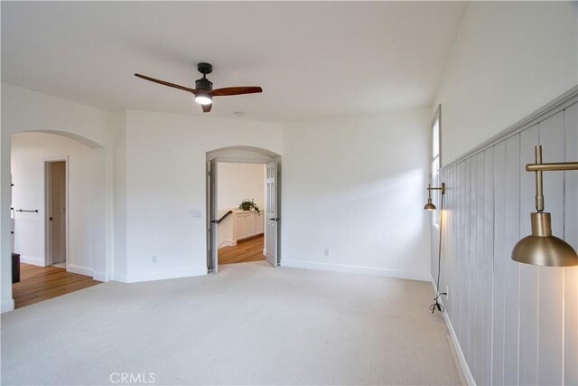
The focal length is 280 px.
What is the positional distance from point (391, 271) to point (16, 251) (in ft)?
25.0

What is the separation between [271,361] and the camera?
238cm

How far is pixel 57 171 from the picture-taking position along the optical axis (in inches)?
232

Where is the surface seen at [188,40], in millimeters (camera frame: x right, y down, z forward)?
(-907, -1375, 2500)

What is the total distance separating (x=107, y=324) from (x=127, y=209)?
78.0 inches

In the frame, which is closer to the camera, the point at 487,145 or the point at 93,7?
the point at 487,145

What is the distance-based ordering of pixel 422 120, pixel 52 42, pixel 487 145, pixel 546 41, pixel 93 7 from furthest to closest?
pixel 422 120
pixel 52 42
pixel 93 7
pixel 487 145
pixel 546 41

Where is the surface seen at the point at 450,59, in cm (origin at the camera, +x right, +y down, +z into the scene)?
(163, -135, 281)

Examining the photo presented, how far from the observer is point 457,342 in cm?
245

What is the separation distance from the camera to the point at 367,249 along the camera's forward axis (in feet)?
16.1

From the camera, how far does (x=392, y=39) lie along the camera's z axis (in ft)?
8.14

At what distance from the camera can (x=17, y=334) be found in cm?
285

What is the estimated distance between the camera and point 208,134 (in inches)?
198

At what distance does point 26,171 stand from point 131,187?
9.65 ft

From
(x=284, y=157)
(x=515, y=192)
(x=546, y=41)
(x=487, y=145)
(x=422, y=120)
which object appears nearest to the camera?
(x=546, y=41)

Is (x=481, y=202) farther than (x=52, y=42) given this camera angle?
No

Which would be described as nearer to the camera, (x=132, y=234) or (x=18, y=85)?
(x=18, y=85)

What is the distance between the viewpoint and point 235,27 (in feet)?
7.58

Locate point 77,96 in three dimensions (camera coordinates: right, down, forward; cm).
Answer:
(-301, -137, 394)

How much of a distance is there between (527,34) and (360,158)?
3777 millimetres

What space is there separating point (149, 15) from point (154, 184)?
3.04 metres

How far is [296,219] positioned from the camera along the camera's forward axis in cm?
547

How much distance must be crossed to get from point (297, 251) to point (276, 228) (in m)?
0.62
